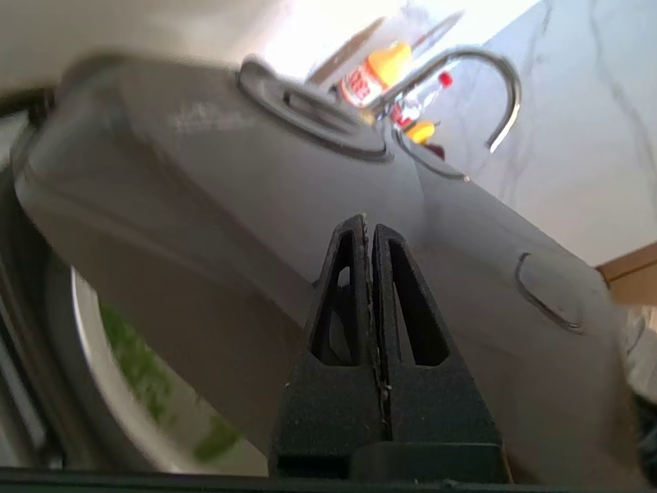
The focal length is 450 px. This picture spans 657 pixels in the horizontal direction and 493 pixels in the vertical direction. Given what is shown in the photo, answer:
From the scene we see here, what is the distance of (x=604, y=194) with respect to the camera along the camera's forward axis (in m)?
0.905

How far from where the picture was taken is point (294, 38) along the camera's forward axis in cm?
57.4

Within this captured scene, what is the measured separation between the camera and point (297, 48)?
603 millimetres

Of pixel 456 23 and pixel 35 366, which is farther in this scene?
pixel 456 23

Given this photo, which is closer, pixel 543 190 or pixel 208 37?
pixel 208 37

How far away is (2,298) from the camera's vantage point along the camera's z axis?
19.3cm

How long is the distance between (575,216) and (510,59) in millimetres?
357

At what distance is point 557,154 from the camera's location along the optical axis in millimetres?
931

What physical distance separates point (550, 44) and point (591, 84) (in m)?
0.115

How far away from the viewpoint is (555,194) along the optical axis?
0.947 meters

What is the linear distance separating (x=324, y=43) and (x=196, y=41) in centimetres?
23.7

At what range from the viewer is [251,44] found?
1.717ft

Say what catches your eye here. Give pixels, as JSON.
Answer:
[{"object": "lid", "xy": [211, 205]}]

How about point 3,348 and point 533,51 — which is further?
point 533,51

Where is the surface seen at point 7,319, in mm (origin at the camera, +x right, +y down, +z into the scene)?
(-142, 32, 191)

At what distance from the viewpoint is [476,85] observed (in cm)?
94.7

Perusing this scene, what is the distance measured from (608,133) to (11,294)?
1.007m

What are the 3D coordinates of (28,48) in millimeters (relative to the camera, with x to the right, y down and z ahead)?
(-236, -155, 343)
